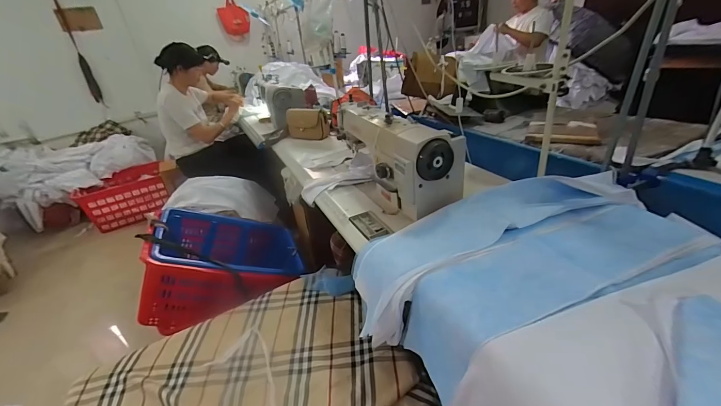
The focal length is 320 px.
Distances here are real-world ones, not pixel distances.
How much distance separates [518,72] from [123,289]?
2175mm

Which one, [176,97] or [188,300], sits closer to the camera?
[188,300]

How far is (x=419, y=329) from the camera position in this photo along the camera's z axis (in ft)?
2.002

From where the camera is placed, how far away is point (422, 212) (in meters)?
0.799

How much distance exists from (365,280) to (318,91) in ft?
5.413

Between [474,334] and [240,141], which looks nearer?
[474,334]

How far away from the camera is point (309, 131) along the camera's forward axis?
1493 mm

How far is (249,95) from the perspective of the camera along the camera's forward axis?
7.989 ft

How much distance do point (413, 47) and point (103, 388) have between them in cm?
170.4

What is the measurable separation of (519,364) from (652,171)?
2.712 feet

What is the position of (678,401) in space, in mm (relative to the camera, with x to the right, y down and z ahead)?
(337, 210, 342)

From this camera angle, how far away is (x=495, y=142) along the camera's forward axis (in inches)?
51.80

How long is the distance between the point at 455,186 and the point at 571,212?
0.857 ft

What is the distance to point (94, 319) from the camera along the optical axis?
1685mm

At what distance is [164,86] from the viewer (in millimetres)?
1771

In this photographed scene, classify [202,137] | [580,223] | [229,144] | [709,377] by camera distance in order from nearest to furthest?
[709,377] < [580,223] < [202,137] < [229,144]

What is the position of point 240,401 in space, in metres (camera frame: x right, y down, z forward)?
(-0.288, 0.479, 0.777)

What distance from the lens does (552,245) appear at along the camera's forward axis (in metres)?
0.640

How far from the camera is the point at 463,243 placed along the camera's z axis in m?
0.661

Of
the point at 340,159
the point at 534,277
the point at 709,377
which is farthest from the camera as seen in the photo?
the point at 340,159

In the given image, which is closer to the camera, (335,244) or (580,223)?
(580,223)

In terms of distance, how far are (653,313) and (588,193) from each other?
0.413m

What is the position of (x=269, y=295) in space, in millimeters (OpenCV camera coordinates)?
(-306, 313, 1089)
